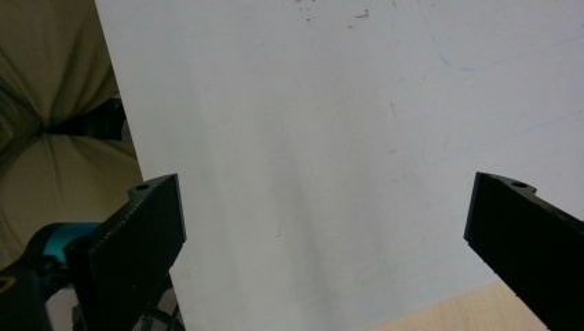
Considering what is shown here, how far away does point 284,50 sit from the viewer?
28.3 cm

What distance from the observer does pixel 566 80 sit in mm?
297

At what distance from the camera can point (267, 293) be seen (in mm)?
262

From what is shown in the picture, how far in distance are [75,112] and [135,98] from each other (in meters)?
0.272

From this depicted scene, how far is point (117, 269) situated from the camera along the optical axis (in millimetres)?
64

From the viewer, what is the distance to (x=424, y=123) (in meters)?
0.284

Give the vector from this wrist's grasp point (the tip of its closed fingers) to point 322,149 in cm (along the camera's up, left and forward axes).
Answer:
(2.1, -2.0, 16.4)

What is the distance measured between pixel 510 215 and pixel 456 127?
0.767ft

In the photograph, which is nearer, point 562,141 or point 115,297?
point 115,297

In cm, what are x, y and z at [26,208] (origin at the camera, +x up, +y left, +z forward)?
(-5.4, 32.6, 36.6)

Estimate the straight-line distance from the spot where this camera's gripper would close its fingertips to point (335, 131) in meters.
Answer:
0.173

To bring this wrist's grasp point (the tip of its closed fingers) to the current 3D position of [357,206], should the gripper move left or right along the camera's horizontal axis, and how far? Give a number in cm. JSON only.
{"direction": "right", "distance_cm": 5.1}

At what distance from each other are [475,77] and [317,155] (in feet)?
0.576

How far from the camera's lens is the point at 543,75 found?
29.6 cm

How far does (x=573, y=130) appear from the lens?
292 millimetres

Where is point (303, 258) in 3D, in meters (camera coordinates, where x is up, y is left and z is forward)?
(-0.083, -0.011, 0.266)

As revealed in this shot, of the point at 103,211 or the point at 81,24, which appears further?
the point at 81,24

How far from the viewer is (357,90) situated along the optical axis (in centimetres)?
28.4

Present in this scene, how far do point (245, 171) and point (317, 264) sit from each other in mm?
104

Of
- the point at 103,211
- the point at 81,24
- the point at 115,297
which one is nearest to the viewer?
the point at 115,297

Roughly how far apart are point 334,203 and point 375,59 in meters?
0.143

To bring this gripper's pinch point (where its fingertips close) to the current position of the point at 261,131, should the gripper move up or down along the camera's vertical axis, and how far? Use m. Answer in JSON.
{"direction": "up", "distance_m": 0.037}

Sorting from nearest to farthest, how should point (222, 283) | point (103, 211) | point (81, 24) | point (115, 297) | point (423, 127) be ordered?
point (115, 297), point (222, 283), point (423, 127), point (103, 211), point (81, 24)

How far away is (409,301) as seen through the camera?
26.7 cm

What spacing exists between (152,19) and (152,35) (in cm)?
1.5

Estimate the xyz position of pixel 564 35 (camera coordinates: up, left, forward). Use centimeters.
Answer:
(13.1, -27.6, 30.2)

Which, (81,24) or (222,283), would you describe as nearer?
(222,283)
